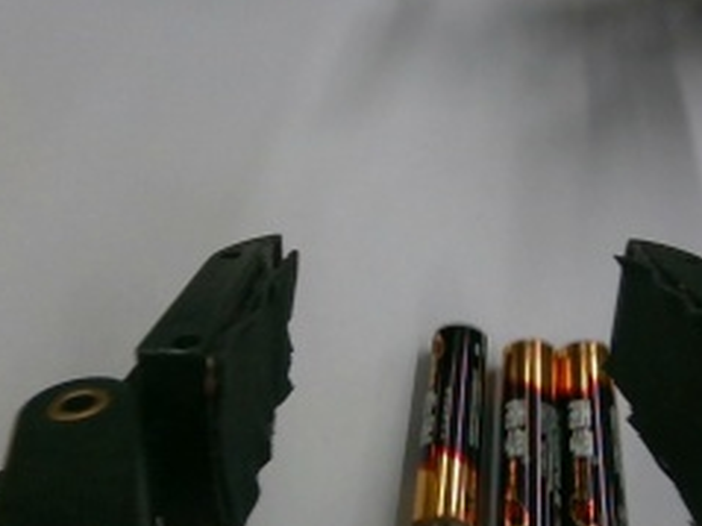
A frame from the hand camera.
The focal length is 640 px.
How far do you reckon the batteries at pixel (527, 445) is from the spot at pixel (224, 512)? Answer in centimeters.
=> 8.7 cm
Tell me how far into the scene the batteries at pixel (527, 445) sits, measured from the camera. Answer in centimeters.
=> 14.2 cm
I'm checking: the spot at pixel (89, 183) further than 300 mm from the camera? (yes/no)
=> no
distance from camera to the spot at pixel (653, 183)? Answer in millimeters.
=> 216 mm
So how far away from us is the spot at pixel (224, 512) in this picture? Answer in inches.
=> 3.0 in
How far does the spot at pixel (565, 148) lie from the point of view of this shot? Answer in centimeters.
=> 22.5 cm
